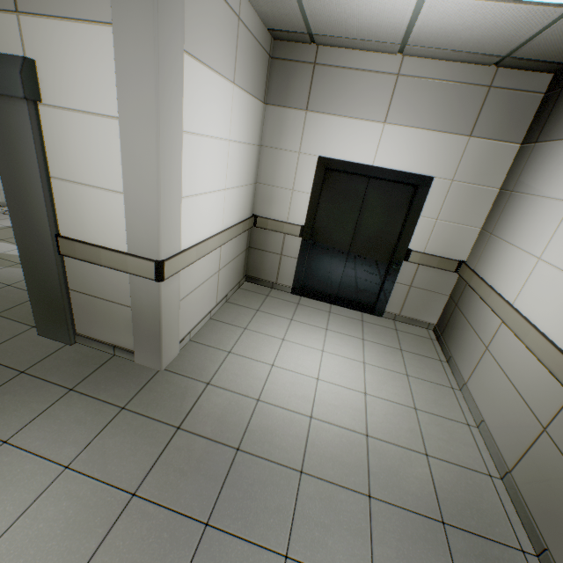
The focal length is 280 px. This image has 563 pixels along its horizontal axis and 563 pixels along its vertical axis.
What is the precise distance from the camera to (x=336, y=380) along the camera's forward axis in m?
3.00

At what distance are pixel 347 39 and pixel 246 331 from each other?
349 centimetres

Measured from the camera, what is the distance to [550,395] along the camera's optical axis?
2053 millimetres

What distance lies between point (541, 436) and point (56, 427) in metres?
3.54

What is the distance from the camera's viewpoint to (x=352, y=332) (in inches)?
153

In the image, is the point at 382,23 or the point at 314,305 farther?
the point at 314,305

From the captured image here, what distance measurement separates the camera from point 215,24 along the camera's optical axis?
87.7 inches

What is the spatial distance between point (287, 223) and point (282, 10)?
2.30 m

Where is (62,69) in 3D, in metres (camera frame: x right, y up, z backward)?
(-1.47, 1.42, -1.88)

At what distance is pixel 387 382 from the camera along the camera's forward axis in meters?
3.11

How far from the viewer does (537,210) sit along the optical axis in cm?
268

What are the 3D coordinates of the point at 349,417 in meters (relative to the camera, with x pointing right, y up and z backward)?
(0.63, -1.25, -2.59)

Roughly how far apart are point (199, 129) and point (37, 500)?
278 centimetres

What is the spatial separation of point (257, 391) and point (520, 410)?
2.21 meters

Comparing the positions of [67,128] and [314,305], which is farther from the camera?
[314,305]

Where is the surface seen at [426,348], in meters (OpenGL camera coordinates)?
(1.97, -0.92, -3.84)

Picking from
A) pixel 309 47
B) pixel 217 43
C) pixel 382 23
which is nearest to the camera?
pixel 217 43

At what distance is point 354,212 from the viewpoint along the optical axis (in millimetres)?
4074

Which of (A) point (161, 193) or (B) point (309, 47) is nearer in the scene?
(A) point (161, 193)

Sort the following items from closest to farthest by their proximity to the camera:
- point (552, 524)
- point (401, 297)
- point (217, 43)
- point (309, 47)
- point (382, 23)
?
1. point (552, 524)
2. point (217, 43)
3. point (382, 23)
4. point (309, 47)
5. point (401, 297)

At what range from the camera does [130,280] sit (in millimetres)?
2387

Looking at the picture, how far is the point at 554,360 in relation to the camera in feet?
6.66

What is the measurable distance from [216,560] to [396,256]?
371cm
